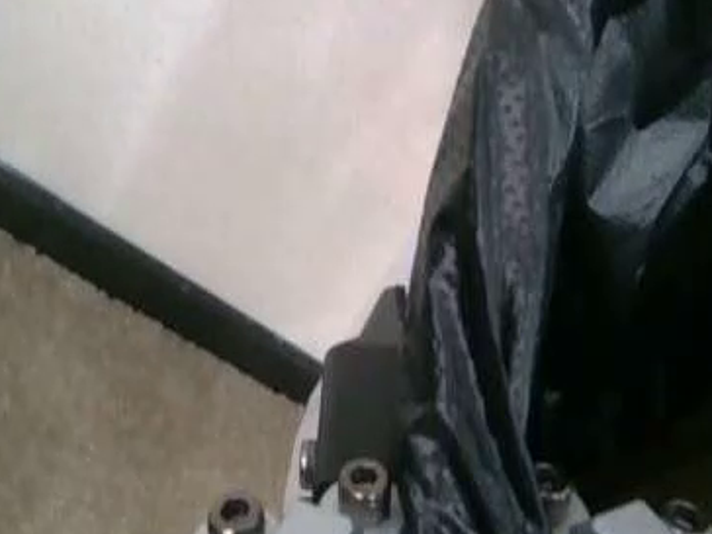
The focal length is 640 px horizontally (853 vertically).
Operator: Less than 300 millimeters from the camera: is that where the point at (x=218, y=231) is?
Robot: No
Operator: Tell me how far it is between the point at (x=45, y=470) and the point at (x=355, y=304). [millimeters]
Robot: Around 252 millimeters, point to point.
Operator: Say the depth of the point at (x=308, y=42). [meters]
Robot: Somewhere near 0.381 meters.
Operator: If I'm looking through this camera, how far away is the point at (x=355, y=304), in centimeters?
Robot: Its depth is about 53.1 centimeters.
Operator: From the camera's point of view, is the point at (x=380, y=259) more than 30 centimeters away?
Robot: Yes
